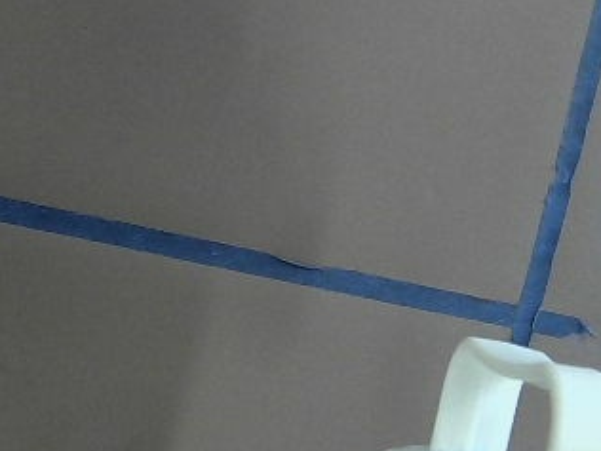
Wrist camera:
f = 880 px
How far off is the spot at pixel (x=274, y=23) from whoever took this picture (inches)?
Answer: Approximately 13.9 in.
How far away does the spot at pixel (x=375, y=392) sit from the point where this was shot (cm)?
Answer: Approximately 37.2 cm.
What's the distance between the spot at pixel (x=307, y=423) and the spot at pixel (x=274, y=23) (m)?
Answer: Approximately 0.163 m.
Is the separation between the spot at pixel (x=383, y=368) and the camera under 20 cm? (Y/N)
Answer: N.
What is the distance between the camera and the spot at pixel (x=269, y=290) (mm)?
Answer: Approximately 361 mm.
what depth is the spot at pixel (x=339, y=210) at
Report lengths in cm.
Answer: Approximately 36.3 cm.
